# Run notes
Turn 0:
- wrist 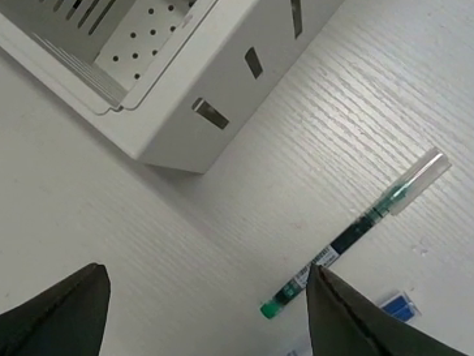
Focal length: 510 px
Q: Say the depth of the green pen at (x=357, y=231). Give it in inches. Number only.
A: 11.9
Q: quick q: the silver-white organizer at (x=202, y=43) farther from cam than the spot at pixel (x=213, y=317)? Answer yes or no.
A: No
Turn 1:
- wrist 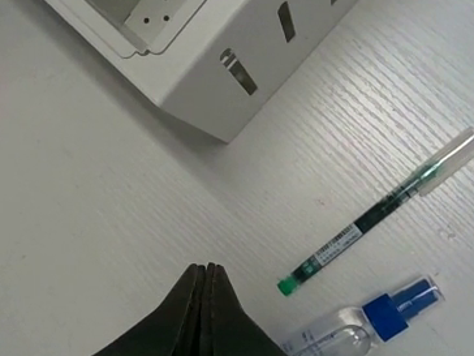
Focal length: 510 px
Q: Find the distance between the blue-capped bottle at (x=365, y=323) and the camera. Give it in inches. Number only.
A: 11.5
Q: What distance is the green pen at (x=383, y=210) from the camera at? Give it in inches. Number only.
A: 11.5
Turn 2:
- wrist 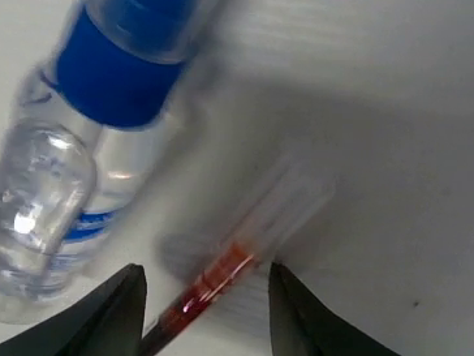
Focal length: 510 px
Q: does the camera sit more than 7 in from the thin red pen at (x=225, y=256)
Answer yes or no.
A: No
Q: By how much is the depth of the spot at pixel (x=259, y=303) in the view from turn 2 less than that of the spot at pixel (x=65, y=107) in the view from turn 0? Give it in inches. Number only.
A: 7.2
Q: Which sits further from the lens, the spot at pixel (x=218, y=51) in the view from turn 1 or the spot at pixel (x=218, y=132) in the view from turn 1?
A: spot at pixel (x=218, y=132) in the view from turn 1
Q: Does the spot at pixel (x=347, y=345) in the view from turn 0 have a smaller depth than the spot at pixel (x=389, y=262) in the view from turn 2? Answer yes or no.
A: Yes
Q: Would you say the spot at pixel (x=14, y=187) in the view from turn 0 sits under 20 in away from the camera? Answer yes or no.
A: Yes
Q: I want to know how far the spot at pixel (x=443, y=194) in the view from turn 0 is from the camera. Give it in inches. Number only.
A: 11.8
